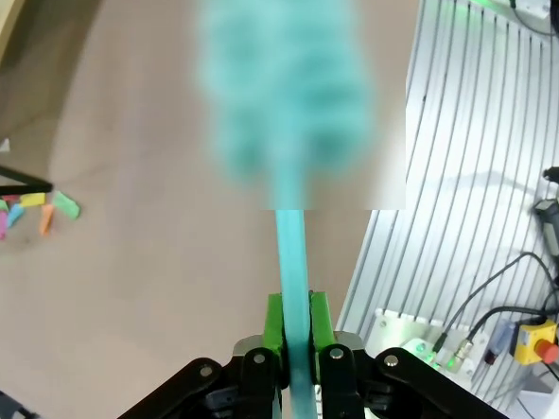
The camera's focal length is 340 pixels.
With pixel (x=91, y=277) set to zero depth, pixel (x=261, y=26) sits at -292 millimeters.
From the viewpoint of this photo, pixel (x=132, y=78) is 372 millimeters away.
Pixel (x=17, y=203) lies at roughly 382 millimeters from the camera.
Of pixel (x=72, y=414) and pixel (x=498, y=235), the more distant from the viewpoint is pixel (x=498, y=235).
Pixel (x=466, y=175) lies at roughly 518 millimeters from the camera.
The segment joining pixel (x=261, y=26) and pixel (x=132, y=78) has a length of 338 millimeters.
